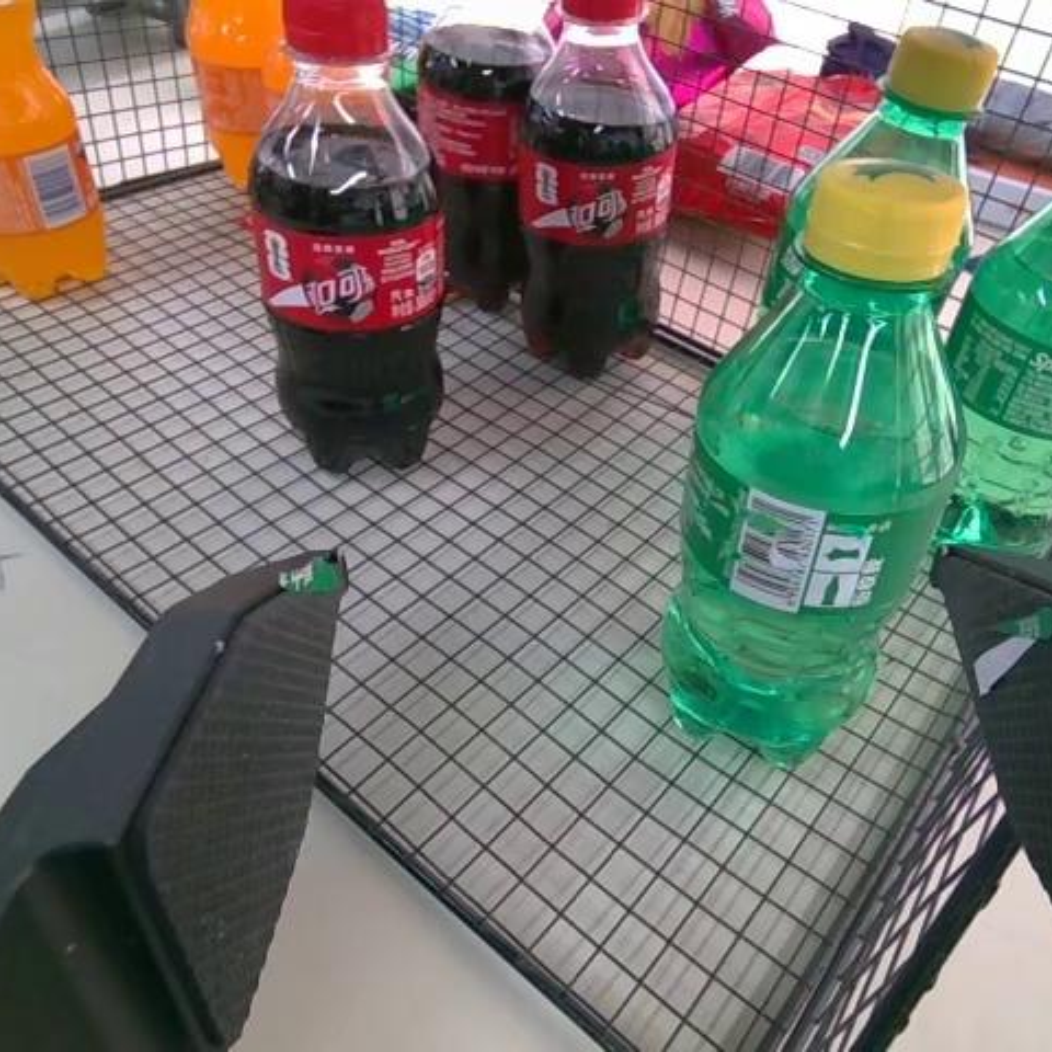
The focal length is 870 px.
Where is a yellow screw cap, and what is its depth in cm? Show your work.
Position in the image: (886, 224)
Edge pixels: (808, 207), (960, 233)
Apparent span = √((960 − 808)² + (233 − 207)²) = 154 px
True span ≈ 2.9 cm
Depth = focal length × true span ÷ apparent span = 870 × 2.9 ÷ 154 = 16.4 cm
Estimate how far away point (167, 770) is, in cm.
6.2
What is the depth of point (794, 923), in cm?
22.6
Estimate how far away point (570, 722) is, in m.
0.264
